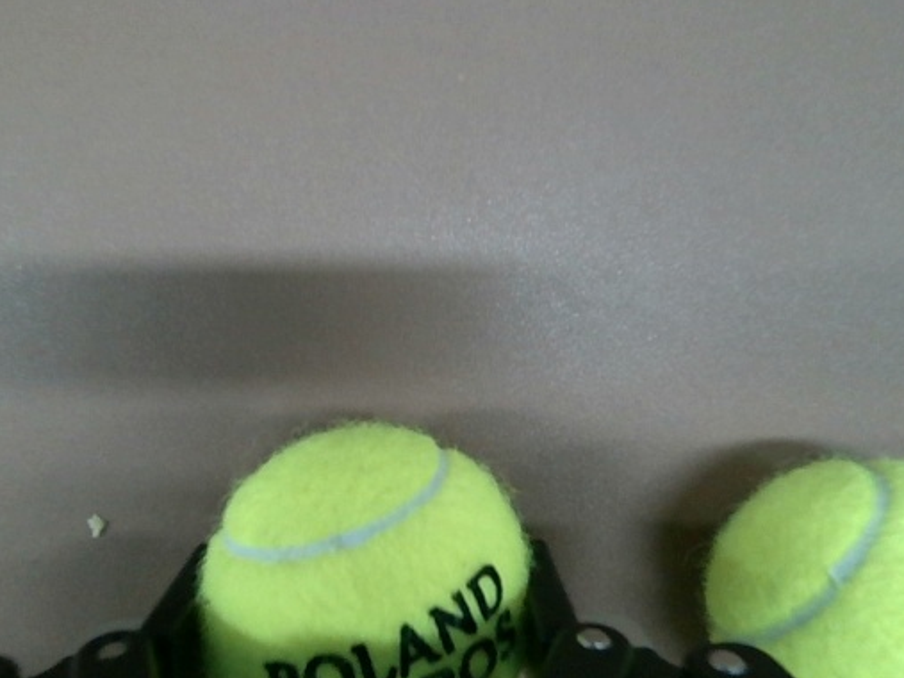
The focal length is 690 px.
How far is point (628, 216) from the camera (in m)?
0.168
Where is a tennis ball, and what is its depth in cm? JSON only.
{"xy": [364, 575], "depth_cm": 11.6}
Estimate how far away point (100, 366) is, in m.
0.168
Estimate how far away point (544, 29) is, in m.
0.167
